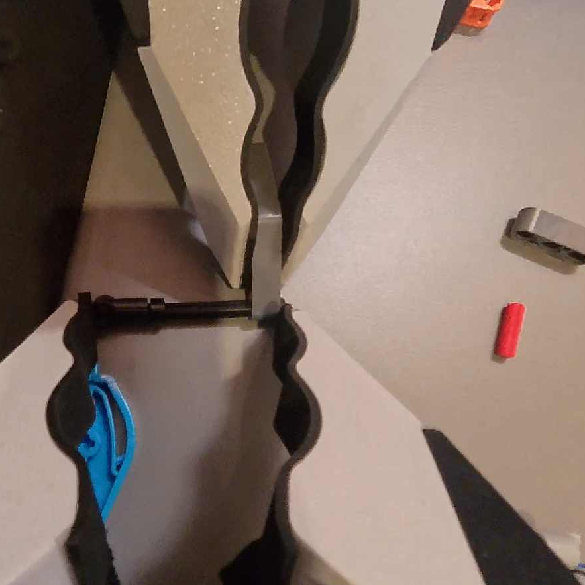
- Is the spot at pixel 531,67 farther from the camera than the pin seen at 170,309, or is it the other way around? Answer in a sentence.
- The spot at pixel 531,67 is the farther one.
- Find the depth of the spot at pixel 0,46. Measure in inches. Tell me briefly.
- Approximately 6 inches.
- How far back from the lens is the beam seen at 267,258 in inches? Answer in a sentence.
- It's roughly 6 inches from the lens.
- Estimate the real-world distance between the beam seen at 267,258 and the spot at pixel 0,46. Measure in inches. Tell me briefly.
- Around 4 inches, point to point.
- Work out whether the spot at pixel 571,67 or the spot at pixel 523,476 is the more distant one. Answer in a sentence.
- The spot at pixel 571,67 is more distant.
- Out of the spot at pixel 569,313 and the spot at pixel 2,124, which is closer in? Answer in a sentence.
- The spot at pixel 2,124 sits closer.
- Please report the distance between the lens and the spot at pixel 50,420. Measure in inches. Tell me briefly.
- Close to 3 inches.
